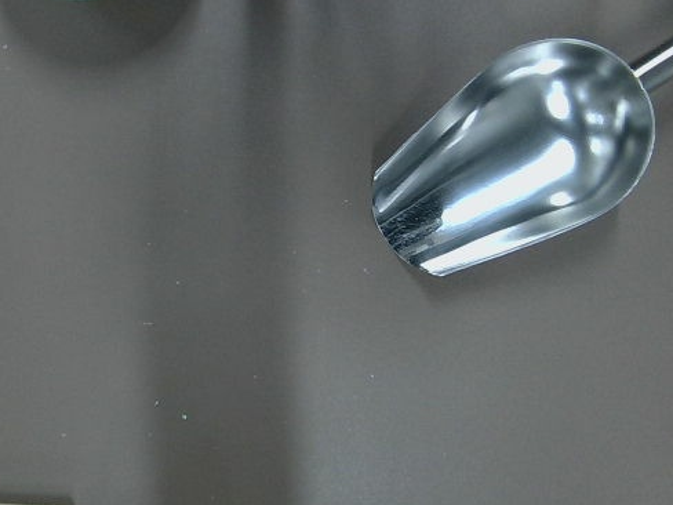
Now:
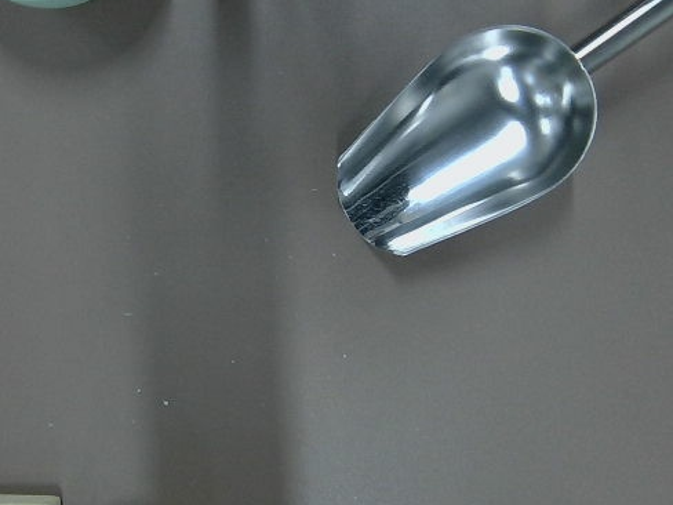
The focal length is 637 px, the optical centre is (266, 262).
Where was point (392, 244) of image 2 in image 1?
[428, 264]
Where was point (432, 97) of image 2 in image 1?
[477, 111]
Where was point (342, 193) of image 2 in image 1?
[377, 209]
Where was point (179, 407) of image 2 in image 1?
[198, 422]
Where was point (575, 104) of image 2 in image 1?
[630, 124]
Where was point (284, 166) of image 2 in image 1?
[316, 175]
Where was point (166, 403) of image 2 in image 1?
[184, 417]
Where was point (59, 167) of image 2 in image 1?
[79, 168]
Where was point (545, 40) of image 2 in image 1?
[600, 55]
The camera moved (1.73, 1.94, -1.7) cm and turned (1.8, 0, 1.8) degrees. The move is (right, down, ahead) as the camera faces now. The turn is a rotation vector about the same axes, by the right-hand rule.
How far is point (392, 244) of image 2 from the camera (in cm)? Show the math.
Match in image 1: (428, 264)
Lens distortion: small
With the camera's turn undone = (428, 264) rotated by (-1.8, 0, -1.8) degrees = (428, 279)
Disparity in x = 428 - 392 = 36 px
Pixels from centre = 428 - 266 = 162 px
Depth = (focal length · move right - pixels from centre · move ahead) / disparity = (637 · 1.73 - 162 · (-1.7)) / 36 = (1102.01 - (-275.4)) / 36 = 1377.41 / 36 = 38.3 cm
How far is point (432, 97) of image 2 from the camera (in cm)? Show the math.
Match in image 1: (477, 111)
Lens distortion: small
With the camera's turn undone = (477, 111) rotated by (-1.8, 0, -1.8) degrees = (471, 125)
Disparity in x = 471 - 432 = 39 px
Pixels from centre = 471 - 266 = 205 px
Depth = (focal length · move right - pixels from centre · move ahead) / disparity = (637 · 1.73 - 205 · (-1.7)) / 39 = (1102.01 - (-348.5)) / 39 = 1450.51 / 39 = 37.2 cm
